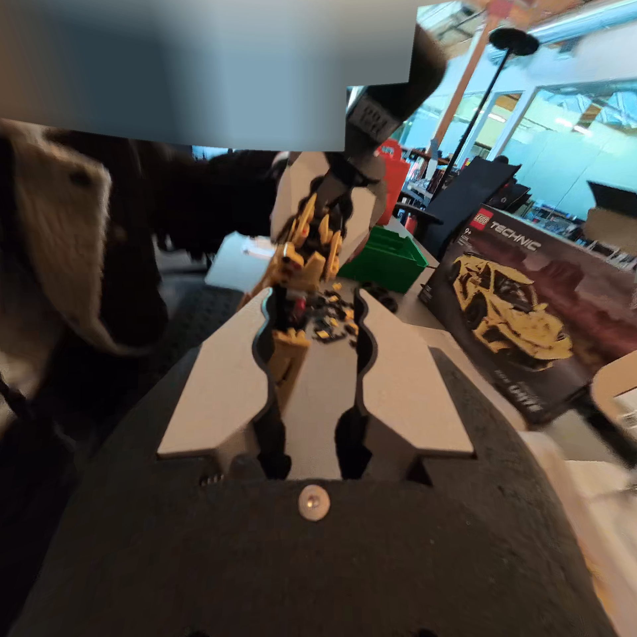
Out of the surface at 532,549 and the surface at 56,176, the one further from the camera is the surface at 56,176.
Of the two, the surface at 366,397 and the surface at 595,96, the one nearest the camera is the surface at 366,397.
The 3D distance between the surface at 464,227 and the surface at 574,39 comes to 606.2 centimetres.
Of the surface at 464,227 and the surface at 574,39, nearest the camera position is the surface at 464,227.
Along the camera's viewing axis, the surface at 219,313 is 42.9 centimetres out.
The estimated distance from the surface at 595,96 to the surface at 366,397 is 644.8 centimetres.
